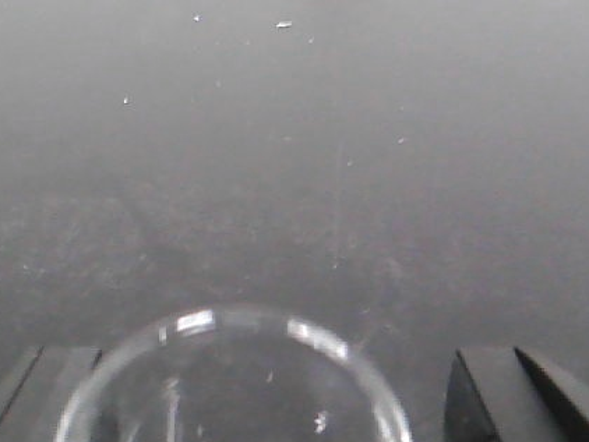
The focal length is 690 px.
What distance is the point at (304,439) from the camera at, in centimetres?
13.7
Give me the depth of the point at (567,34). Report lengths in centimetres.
42.4
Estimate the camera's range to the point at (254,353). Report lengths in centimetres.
13.2
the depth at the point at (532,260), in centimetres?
26.2
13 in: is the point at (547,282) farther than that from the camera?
no
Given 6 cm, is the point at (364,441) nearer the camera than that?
no
